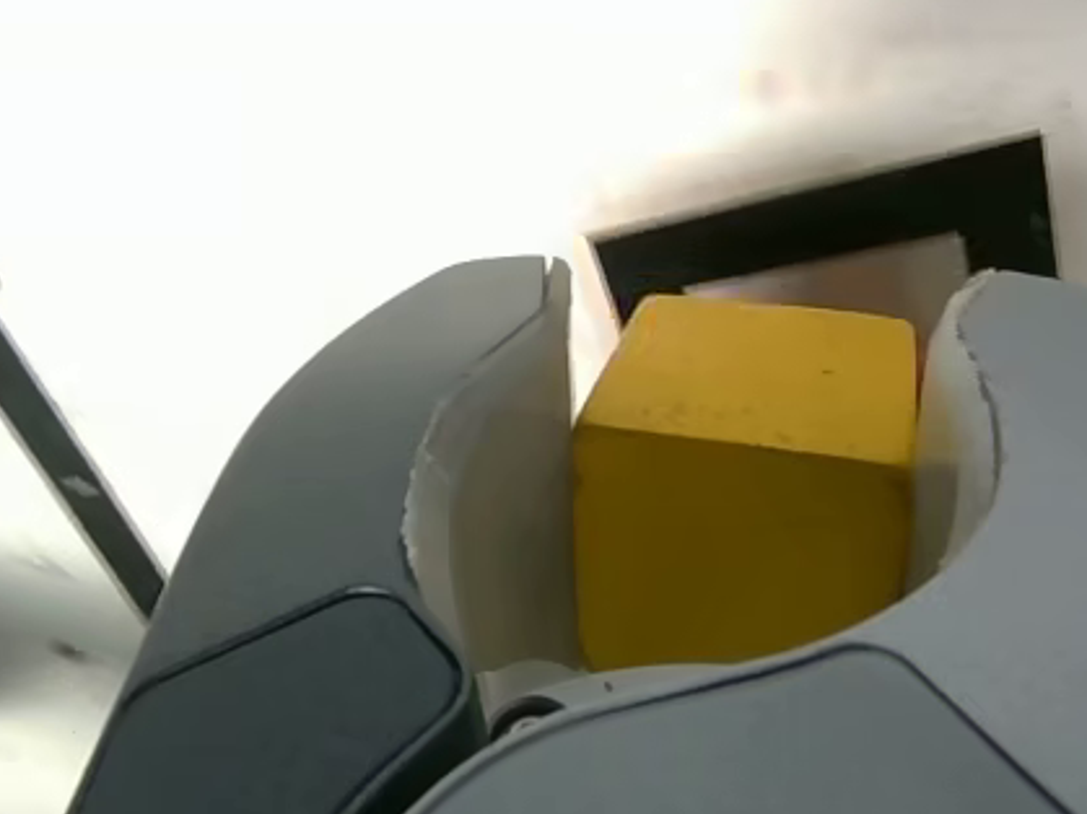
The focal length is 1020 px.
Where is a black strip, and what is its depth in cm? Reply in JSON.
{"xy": [984, 193], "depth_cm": 21.1}
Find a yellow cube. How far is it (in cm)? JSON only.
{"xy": [732, 540], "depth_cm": 12.0}
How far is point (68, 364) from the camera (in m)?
0.284
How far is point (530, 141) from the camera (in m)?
0.225
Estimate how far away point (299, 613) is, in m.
0.073
